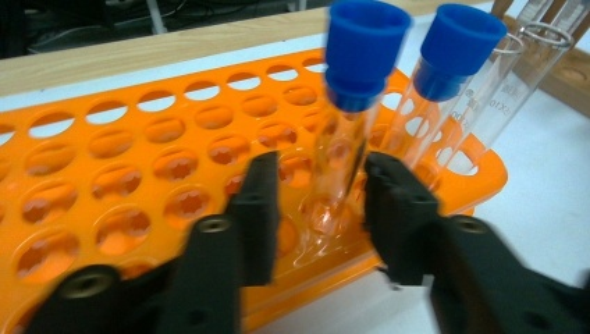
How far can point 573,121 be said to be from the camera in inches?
9.16

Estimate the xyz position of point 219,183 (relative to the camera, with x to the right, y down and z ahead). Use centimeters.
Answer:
(-3.0, 0.6, 11.8)

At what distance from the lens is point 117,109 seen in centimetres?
14.8

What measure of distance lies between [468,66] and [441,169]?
0.067m

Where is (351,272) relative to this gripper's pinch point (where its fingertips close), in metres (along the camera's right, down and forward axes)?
(0.014, 0.036, 0.013)

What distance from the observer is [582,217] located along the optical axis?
6.90 inches

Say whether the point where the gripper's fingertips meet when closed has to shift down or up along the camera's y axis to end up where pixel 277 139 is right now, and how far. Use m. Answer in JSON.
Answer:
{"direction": "up", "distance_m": 0.020}

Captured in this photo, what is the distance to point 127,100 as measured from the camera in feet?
0.479

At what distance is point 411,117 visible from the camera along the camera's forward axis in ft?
0.282

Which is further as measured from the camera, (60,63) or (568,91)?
(60,63)

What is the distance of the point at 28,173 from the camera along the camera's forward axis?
0.384 ft

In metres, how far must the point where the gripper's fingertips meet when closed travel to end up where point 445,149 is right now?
0.054

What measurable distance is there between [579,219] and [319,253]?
0.569 feet

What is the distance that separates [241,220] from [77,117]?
0.375ft

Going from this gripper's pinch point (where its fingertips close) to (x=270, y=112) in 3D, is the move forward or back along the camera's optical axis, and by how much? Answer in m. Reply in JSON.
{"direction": "forward", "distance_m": 0.036}

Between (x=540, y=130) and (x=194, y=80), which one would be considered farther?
(x=540, y=130)

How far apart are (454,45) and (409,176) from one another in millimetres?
33

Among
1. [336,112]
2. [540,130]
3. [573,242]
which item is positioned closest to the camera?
[336,112]

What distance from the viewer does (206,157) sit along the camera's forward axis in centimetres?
12.6

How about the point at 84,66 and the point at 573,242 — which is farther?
the point at 84,66

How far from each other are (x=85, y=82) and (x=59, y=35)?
1.677 meters

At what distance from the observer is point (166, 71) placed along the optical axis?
247 millimetres

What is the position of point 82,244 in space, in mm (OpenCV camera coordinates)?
(-70, 25, 99)

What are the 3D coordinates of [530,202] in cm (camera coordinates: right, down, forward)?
(14.2, 2.1, 18.0)

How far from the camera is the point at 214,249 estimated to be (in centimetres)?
6.0

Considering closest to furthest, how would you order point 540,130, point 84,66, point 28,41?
point 540,130 → point 84,66 → point 28,41

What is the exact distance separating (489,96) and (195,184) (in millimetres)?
109
